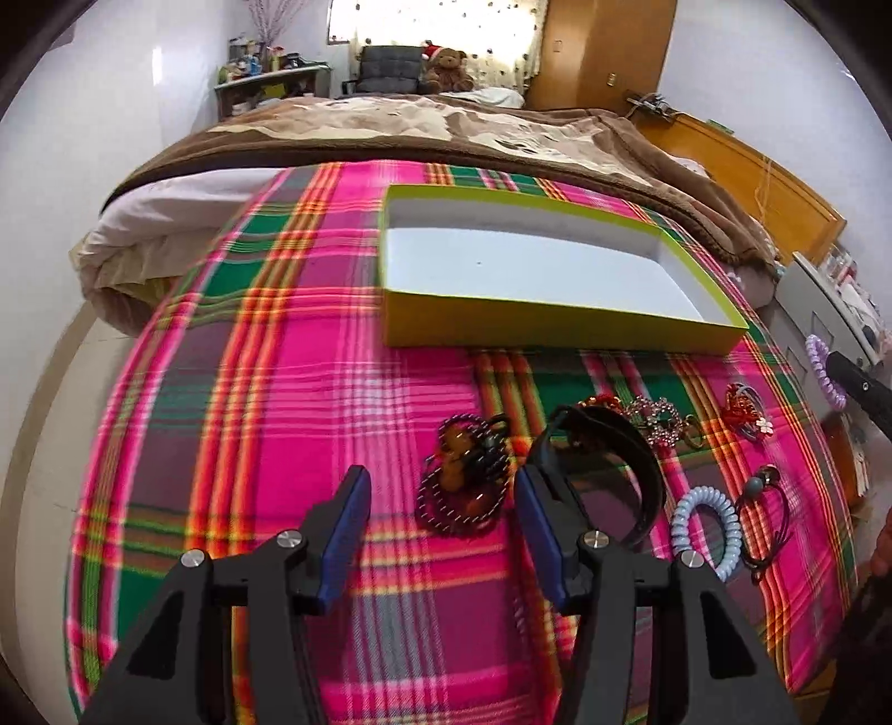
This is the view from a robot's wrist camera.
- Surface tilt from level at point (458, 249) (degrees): 1
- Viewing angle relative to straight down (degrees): 41
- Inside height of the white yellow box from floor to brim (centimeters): 3
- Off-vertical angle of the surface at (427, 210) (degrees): 18
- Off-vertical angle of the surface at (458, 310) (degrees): 2
